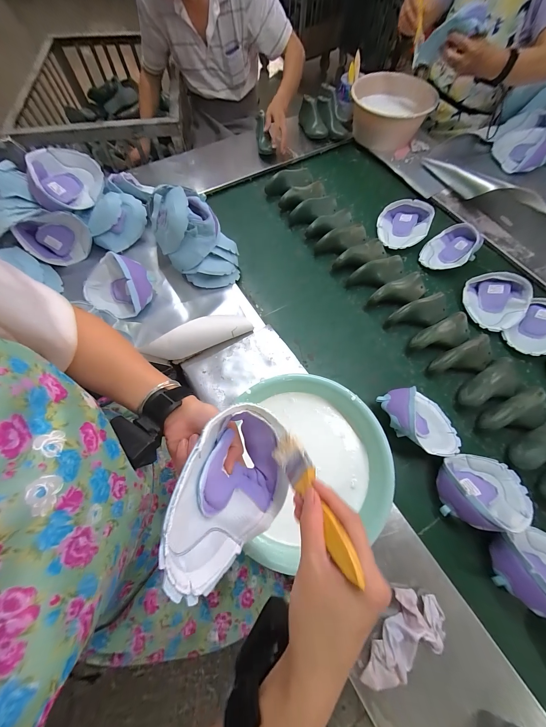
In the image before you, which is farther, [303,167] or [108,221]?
[303,167]

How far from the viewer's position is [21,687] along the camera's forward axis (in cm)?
13.3

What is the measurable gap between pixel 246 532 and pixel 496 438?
648 millimetres

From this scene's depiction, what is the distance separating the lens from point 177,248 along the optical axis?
25.25 inches

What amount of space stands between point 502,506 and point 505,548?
0.070 m

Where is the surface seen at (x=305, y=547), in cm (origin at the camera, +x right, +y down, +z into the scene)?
(2.7, 15.4, 20.7)

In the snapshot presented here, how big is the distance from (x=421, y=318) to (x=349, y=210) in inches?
18.58

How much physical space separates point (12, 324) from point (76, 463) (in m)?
0.134

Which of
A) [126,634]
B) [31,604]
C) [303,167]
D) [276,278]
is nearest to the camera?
[31,604]

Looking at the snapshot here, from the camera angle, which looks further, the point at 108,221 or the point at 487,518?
the point at 108,221

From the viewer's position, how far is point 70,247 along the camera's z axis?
0.696m

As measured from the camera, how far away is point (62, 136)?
886 millimetres

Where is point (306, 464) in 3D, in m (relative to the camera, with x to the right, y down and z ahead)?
(0.036, 0.110, 0.270)

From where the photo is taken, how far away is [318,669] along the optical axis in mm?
172

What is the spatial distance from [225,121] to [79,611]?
1.532 m

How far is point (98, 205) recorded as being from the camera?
0.673 m

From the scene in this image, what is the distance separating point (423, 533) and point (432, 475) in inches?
4.59

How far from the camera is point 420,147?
0.982 m

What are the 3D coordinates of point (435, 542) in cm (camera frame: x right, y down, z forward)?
(33.2, 36.7, 50.7)

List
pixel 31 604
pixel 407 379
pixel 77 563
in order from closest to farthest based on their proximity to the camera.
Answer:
pixel 31 604, pixel 77 563, pixel 407 379

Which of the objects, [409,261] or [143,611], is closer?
[143,611]

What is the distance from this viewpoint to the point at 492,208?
2.643ft

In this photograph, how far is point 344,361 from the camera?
0.653 metres
